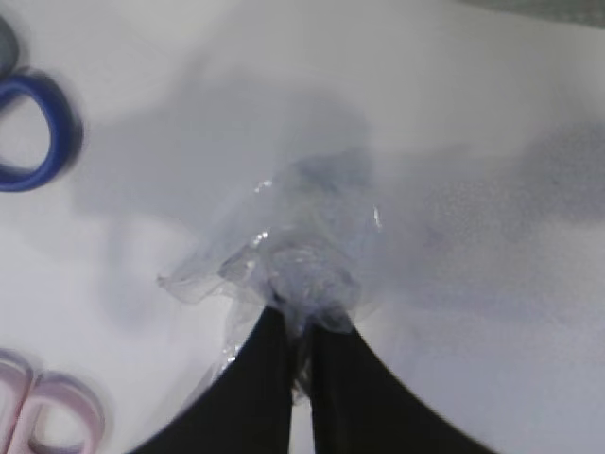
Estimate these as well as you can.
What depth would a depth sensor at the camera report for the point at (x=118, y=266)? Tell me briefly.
13.6 cm, roughly.
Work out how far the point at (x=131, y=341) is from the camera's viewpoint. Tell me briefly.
Maybe 14.3 cm.
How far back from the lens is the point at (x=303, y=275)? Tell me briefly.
13.2 cm.
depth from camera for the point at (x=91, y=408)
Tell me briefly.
Roughly 14.9 cm from the viewpoint.
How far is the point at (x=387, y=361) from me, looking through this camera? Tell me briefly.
Maybe 14.2 cm.
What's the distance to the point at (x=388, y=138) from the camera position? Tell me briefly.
Around 12.3 cm.
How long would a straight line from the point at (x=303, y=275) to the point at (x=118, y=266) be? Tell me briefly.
5.4 cm or so.
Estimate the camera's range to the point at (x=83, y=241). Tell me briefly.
About 13.5 cm from the camera.
